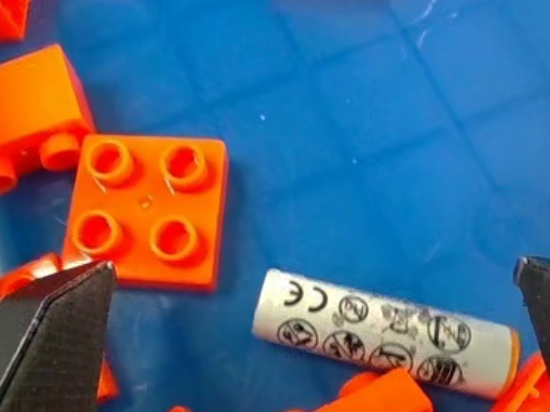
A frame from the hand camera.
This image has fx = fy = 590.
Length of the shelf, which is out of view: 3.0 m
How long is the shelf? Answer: The shelf is 3.0 m long.
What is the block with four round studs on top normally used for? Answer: Building things in play
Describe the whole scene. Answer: Several bright orange toy building blocks lie on a shiny blue surface marked with faint lines. A white cylindrical battery with black symbols lies at the lower right. Dark gripper fingers reach in from the left and right edges.
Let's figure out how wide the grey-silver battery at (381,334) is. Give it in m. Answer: ~0.014 metres
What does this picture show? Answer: A close-up shows a white battery with printed symbols and several orange toy blocks on a blue surface, with dark gripper fingers at the edges.
